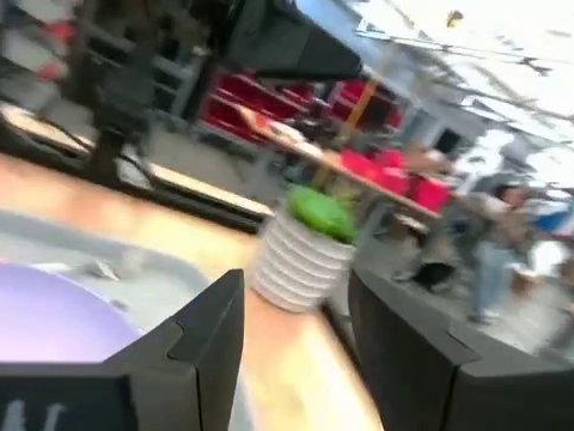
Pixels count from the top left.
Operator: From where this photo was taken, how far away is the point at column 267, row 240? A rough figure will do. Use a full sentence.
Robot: The point at column 267, row 240 appears at a camera distance of 0.5 meters.
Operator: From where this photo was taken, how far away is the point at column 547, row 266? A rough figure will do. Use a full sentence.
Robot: The point at column 547, row 266 appears at a camera distance of 4.1 meters.
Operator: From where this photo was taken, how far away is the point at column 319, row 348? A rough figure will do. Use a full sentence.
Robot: The point at column 319, row 348 appears at a camera distance of 0.5 meters.
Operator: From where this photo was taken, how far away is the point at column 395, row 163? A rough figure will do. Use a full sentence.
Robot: The point at column 395, row 163 appears at a camera distance of 3.0 meters.
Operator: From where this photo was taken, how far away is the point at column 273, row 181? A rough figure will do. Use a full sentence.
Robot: The point at column 273, row 181 appears at a camera distance of 4.0 meters.
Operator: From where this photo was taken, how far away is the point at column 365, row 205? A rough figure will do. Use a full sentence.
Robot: The point at column 365, row 205 appears at a camera distance of 3.5 meters.
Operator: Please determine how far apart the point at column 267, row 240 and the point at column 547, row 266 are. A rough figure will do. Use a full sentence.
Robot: A string stretched from the point at column 267, row 240 to the point at column 547, row 266 would measure 4.4 meters.
